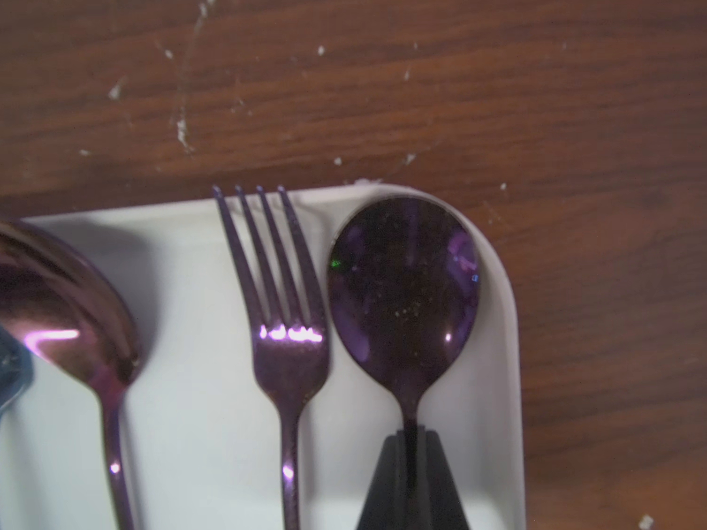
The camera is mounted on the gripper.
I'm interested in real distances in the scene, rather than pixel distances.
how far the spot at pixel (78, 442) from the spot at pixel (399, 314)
That's roughly 12.3cm.
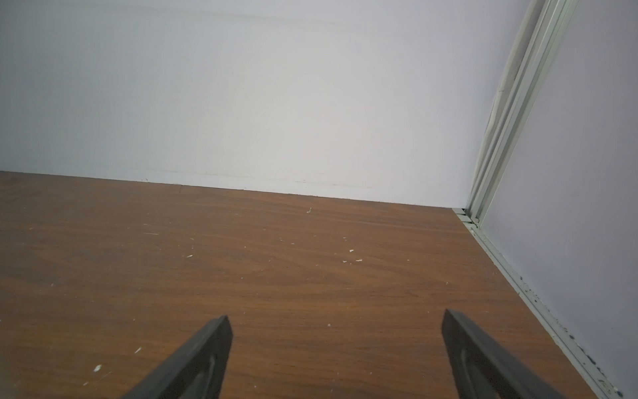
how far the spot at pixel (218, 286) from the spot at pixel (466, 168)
That's roughly 50.0cm.
